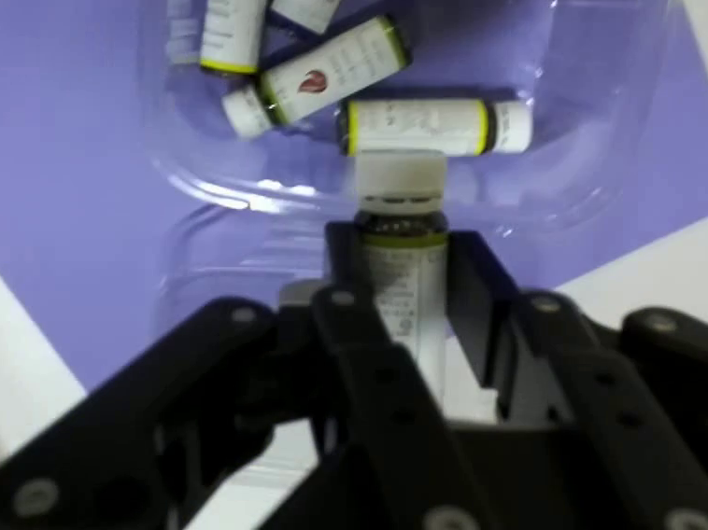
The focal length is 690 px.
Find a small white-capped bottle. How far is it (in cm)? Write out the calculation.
Position in the image: (460, 127)
Edge pixels: (337, 126), (532, 126)
Size in the image = 532 - 337 = 195 px
Physical size ≈ 8.4 cm
Depth = focal length * physical size / size in the image = 690 * 8.4 / 195 = 29.7 cm
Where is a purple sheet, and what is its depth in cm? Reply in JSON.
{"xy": [3, 94], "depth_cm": 30.2}
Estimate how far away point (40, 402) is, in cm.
35.1
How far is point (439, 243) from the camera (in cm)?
16.0
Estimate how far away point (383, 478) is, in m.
0.075
